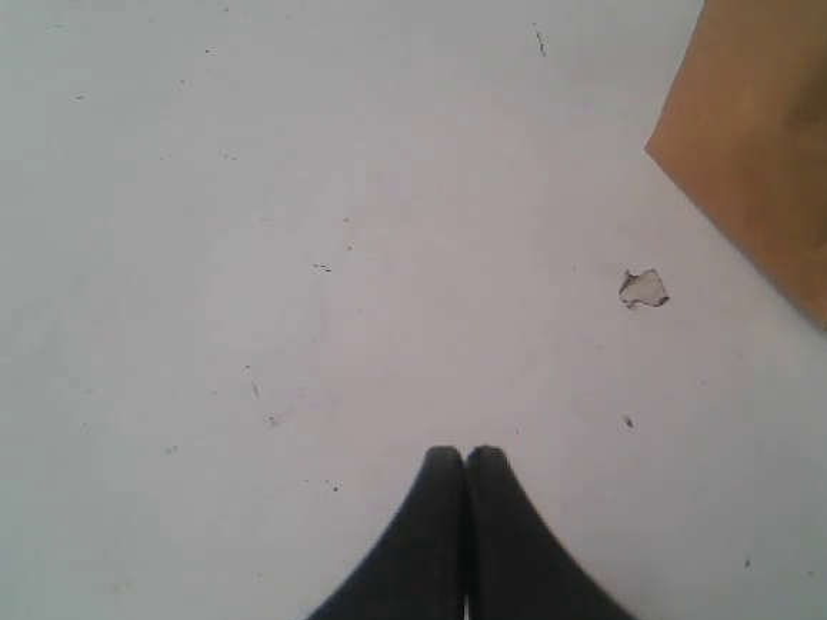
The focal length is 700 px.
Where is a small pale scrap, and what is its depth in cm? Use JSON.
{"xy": [644, 290], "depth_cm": 30.0}
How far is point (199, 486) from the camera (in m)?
0.239
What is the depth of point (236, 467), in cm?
24.4
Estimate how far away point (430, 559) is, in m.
0.081
